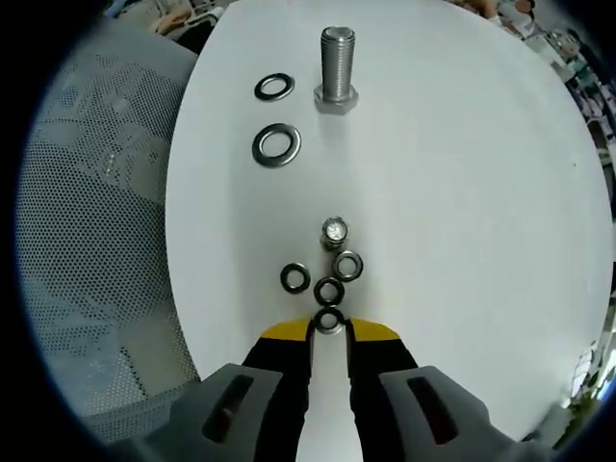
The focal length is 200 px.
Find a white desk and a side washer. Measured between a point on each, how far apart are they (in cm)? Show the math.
White desk: at (462, 192), depth ≈ 13.1 cm
Side washer: at (295, 278), depth ≈ 12.9 cm
Offset across the image ≈ 14.1 cm
Depth offset = 13.1 − 12.9 = 0.2 cm
Total distance = √(offset across the image² + depth offset²) = √(14.1² + 0.2²) = 14.1 cm
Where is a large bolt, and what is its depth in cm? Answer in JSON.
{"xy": [336, 67], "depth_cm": 9.6}
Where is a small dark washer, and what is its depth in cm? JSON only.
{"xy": [329, 320], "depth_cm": 12.6}
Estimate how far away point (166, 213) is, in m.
0.137
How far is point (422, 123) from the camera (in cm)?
13.7
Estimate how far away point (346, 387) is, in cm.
12.1
